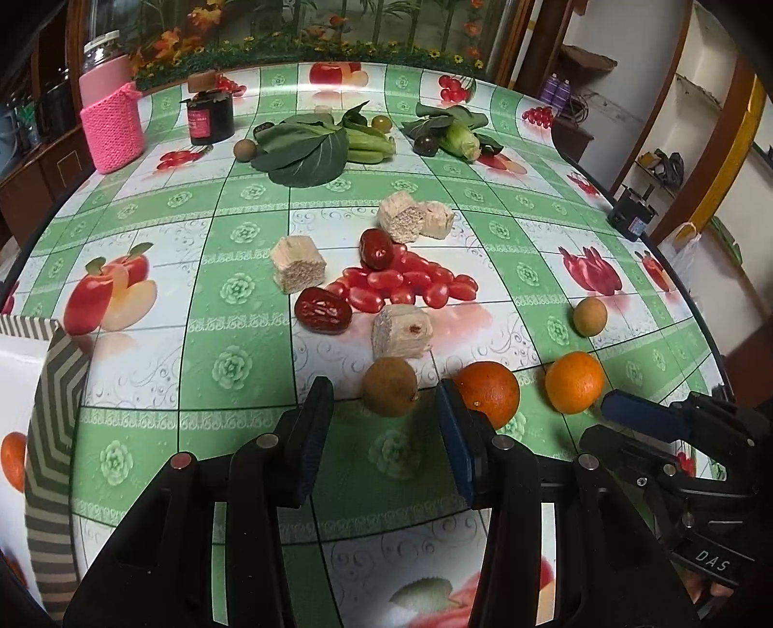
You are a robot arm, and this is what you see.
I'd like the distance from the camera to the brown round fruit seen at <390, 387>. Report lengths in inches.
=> 4.5 in.
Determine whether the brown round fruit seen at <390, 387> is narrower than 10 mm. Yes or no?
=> No.
